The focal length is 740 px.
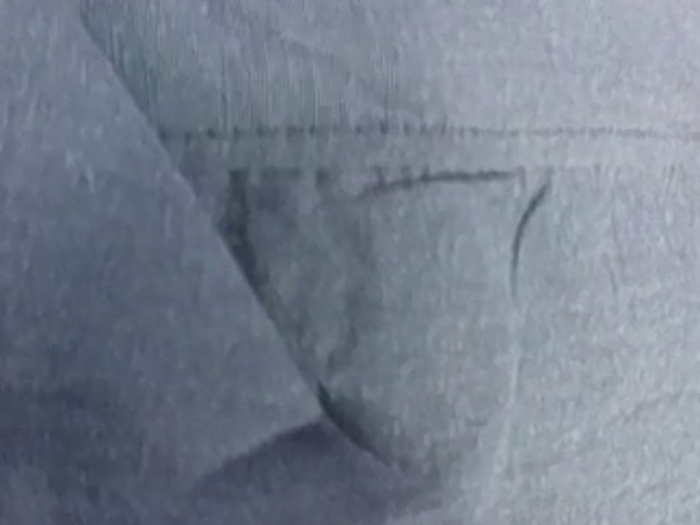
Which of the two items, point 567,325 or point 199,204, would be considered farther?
point 567,325

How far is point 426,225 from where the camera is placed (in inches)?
4.60

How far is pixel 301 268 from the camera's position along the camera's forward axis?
10.7 cm

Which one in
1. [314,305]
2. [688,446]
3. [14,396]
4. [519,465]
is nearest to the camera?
[14,396]

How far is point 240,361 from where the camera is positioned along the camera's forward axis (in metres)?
0.099

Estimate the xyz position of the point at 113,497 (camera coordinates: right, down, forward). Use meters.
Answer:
(-0.030, 0.030, 0.087)

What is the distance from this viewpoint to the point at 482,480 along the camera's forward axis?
12.2 centimetres

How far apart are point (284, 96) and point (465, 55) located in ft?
0.119

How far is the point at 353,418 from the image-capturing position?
109 mm

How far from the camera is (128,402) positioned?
3.55 inches

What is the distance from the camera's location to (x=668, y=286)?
150 millimetres

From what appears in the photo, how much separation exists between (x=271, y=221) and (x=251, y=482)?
0.120 feet

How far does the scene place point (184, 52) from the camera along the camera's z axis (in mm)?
100

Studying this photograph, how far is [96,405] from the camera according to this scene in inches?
3.47

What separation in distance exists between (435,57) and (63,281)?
0.070 metres

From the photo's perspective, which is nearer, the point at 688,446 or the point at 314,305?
the point at 314,305

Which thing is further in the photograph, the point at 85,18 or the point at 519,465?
the point at 519,465

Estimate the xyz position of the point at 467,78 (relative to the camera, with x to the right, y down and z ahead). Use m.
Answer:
(0.020, -0.031, 0.124)

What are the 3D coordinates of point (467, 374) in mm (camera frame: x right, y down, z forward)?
(19, 18, 120)

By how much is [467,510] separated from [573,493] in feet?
0.093

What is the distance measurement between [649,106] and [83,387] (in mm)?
127

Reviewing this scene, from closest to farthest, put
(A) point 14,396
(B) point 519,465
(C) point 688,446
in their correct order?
(A) point 14,396 < (B) point 519,465 < (C) point 688,446

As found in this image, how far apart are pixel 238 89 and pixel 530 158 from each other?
56 mm
